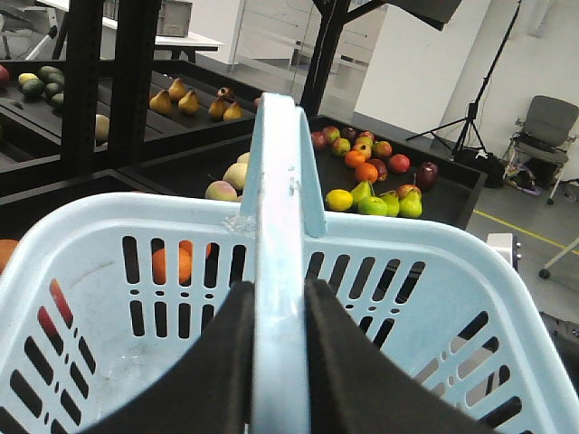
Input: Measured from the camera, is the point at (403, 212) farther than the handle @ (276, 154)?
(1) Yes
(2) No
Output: (1)
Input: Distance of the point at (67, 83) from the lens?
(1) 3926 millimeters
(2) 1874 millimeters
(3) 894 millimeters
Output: (3)
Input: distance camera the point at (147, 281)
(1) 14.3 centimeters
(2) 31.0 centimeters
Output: (2)
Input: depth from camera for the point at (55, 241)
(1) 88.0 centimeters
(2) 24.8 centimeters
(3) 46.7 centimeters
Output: (2)
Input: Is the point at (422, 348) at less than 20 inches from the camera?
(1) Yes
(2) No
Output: (1)
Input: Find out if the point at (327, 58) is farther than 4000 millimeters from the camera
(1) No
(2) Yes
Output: (1)
